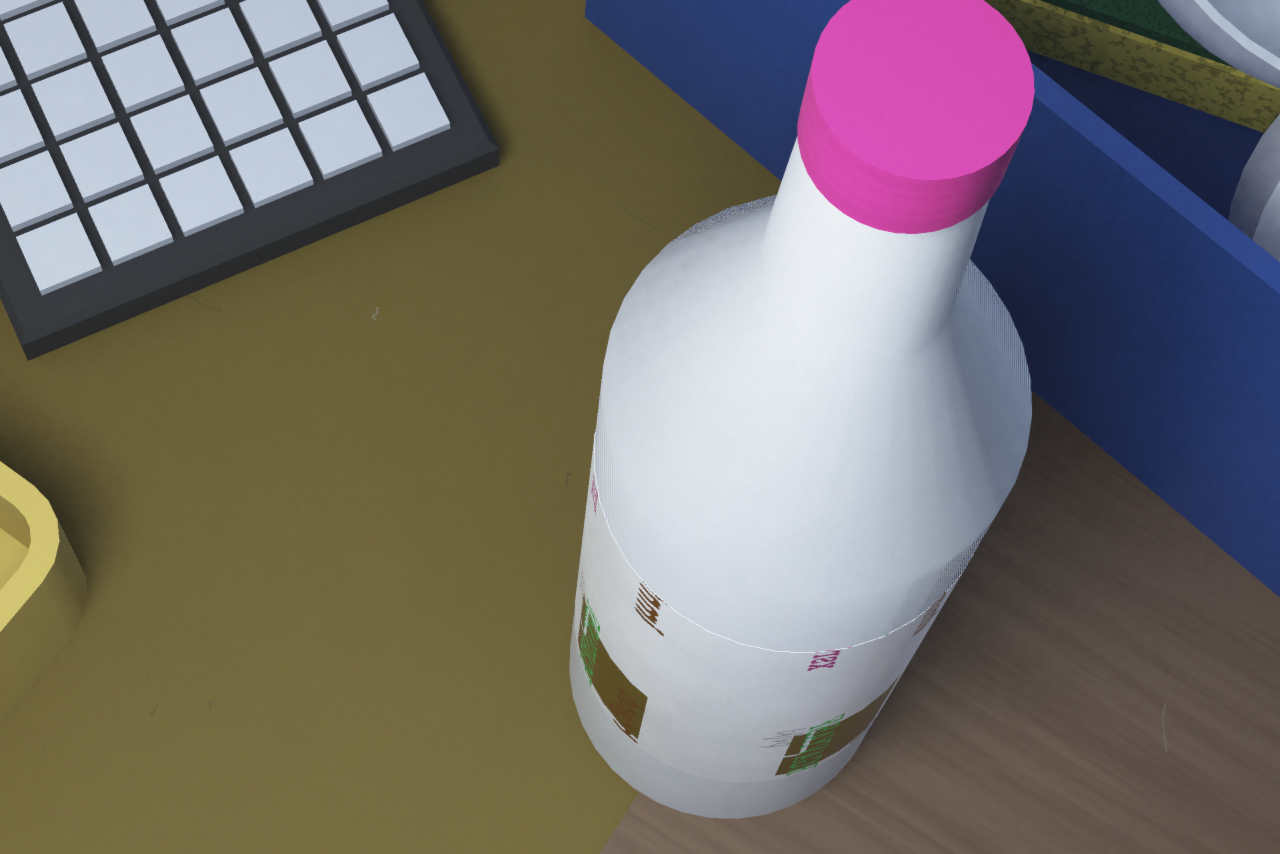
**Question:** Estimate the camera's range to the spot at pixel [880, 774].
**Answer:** Around 0.617 meters.

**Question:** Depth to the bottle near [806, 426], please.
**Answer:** 0.407 meters from the camera.

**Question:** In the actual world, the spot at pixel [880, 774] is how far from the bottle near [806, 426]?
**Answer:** Close to 0.228 meters.

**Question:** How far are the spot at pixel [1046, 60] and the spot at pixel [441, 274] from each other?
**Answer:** Close to 0.172 meters.

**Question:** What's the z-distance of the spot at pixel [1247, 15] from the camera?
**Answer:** Estimated at 0.641 meters.

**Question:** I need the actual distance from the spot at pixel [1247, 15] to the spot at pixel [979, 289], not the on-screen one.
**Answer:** Just about 0.254 meters.

